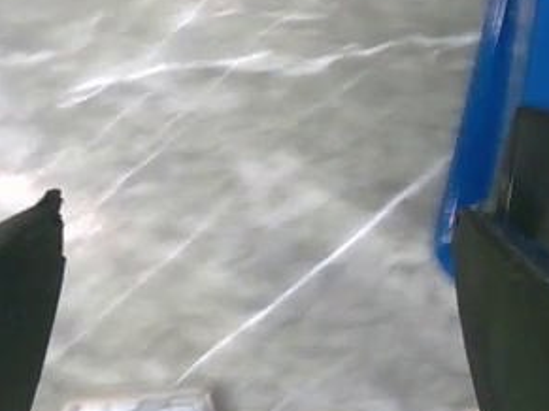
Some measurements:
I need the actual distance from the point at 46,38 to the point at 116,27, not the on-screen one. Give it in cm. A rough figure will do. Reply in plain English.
3 cm or so.
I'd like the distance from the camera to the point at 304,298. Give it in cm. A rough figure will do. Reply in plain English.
About 29 cm from the camera.
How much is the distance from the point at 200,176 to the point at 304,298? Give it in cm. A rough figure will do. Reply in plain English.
The distance is about 6 cm.
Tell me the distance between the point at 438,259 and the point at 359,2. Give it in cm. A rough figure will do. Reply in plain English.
roughly 10 cm
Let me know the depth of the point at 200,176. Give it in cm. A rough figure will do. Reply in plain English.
29 cm from the camera.
